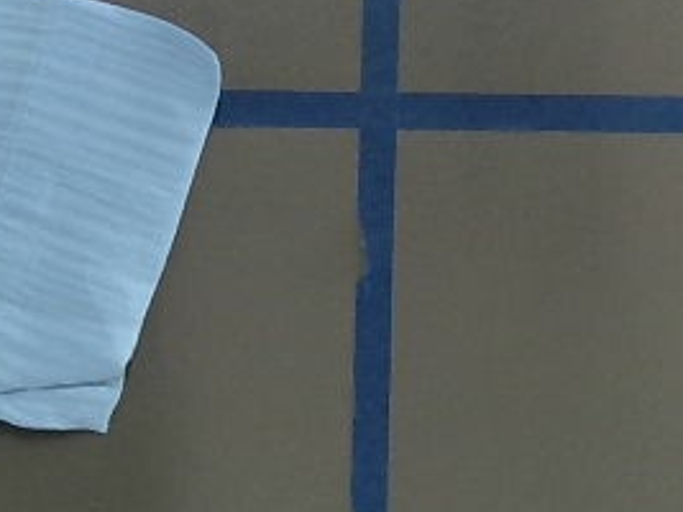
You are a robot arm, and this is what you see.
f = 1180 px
**Question:** What's the depth to point [587, 311]? Round it. Tell me briefly.
**Answer:** 0.32 m.

**Question:** How far is point [615, 131] from me, looking through this camera? Round it. Tell me briefly.
**Answer:** Estimated at 0.33 m.

**Question:** how far away is point [162, 352] from point [615, 131]
Round it. Tell me briefly.
**Answer:** About 0.14 m apart.

**Question:** Quick sanity check: point [497, 231] more than 0.2 m out from the camera?
**Answer:** yes

**Question:** Guess how far point [622, 142] is from the lens. Round it. Tell me briefly.
**Answer:** It's about 0.33 m away.

**Question:** From this vantage point, how far off is point [162, 352]? Round it. Tell me briefly.
**Answer:** About 0.32 m.

**Question:** Depth to point [305, 510], please. Round it. Tell me briefly.
**Answer:** Its depth is about 0.32 m.

**Question:** How far is point [305, 510] from point [157, 19]? Round it. Tell me briefly.
**Answer:** It's about 0.14 m.

